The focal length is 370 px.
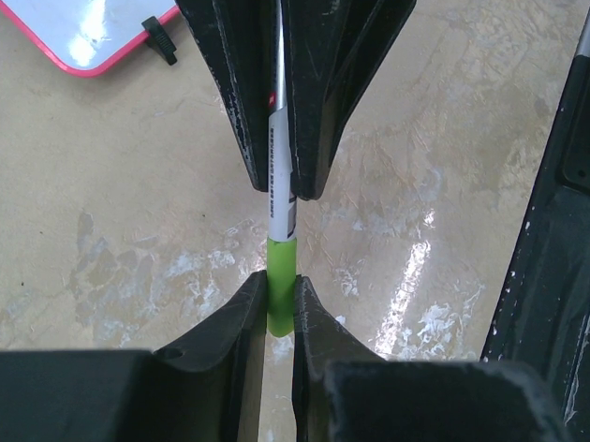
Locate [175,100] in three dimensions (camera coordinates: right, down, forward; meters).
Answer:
(-0.108, -0.109, 0.331)

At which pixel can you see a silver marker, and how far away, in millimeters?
[282,197], 124 millimeters

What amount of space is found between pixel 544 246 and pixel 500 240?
34 millimetres

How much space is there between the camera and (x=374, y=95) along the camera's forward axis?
32.7 centimetres

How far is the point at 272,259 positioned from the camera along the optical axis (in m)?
0.136

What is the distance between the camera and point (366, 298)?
28.3 cm

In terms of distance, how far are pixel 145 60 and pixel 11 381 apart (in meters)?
0.367

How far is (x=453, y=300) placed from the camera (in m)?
0.280

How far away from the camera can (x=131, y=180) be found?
31.3 cm

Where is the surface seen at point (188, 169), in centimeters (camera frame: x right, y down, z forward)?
(-9.1, -4.4, 31.4)

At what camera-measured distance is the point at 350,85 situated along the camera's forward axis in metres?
0.122

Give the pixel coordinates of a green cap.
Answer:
(281, 286)

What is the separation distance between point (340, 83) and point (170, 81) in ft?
0.895

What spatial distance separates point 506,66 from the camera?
1.086 ft

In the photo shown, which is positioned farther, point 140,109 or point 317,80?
point 140,109

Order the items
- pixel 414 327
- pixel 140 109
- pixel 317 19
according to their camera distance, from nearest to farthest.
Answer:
pixel 317 19 → pixel 414 327 → pixel 140 109

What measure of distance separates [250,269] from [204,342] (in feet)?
0.692

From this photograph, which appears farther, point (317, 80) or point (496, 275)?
point (496, 275)

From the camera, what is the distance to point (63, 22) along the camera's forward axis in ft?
0.965
